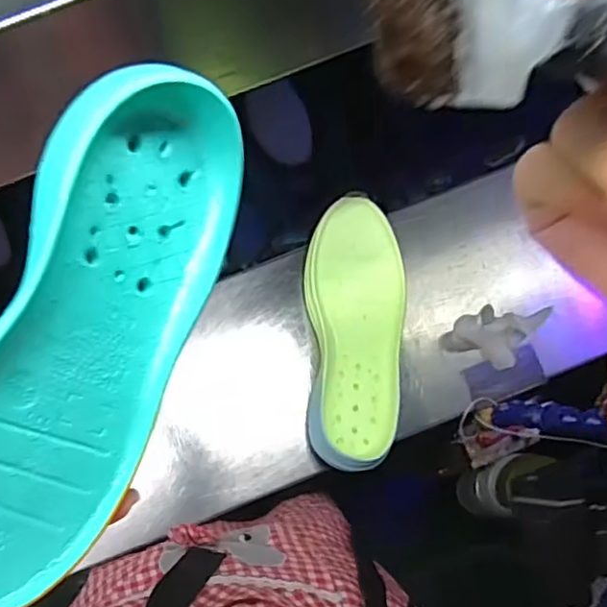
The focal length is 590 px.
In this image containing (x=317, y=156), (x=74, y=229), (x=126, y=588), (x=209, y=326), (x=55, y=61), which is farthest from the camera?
(x=317, y=156)

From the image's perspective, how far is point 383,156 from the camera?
0.819 meters

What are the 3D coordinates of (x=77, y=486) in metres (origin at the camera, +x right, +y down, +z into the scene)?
(-0.094, 0.075, 0.223)

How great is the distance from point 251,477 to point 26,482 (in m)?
0.418

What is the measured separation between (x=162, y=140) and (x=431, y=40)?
0.376ft

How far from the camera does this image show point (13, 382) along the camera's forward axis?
0.675ft

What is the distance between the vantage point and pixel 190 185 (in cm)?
24.7

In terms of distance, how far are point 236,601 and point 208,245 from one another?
0.849 feet

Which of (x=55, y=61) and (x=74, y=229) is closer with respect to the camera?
(x=74, y=229)

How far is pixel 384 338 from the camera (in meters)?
0.662

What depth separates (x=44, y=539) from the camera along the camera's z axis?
8.30 inches

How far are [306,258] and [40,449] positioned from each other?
491 millimetres

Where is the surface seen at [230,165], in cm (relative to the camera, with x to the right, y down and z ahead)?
(-3.1, -4.9, 24.2)

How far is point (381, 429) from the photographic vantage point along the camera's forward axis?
626 mm

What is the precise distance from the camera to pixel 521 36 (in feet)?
0.554

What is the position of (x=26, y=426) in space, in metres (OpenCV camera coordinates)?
(-0.109, 0.047, 0.210)

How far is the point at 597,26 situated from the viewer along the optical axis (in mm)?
173

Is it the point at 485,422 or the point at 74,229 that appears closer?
the point at 74,229

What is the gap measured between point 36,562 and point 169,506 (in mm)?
384

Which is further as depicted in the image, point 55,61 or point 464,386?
point 464,386

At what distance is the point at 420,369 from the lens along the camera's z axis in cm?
69.2

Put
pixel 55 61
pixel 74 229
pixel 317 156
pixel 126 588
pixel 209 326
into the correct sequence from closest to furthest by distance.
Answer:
pixel 74 229 < pixel 126 588 < pixel 55 61 < pixel 209 326 < pixel 317 156

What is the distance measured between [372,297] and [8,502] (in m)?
0.515
